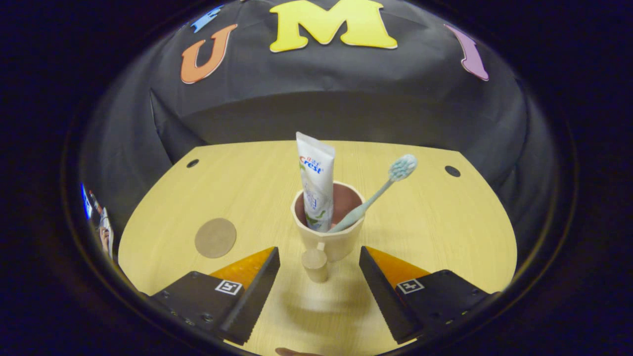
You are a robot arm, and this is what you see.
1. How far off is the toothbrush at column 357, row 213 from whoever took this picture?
13.7 centimeters
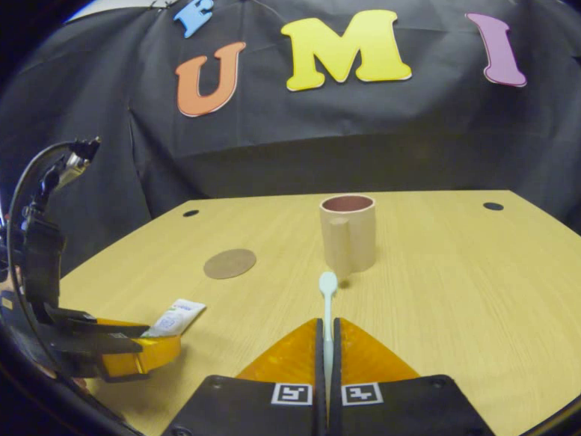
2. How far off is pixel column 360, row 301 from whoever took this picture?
26.9 centimeters
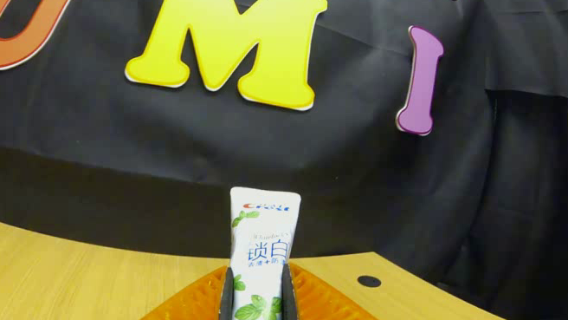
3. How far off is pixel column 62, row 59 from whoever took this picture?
31.7 centimeters
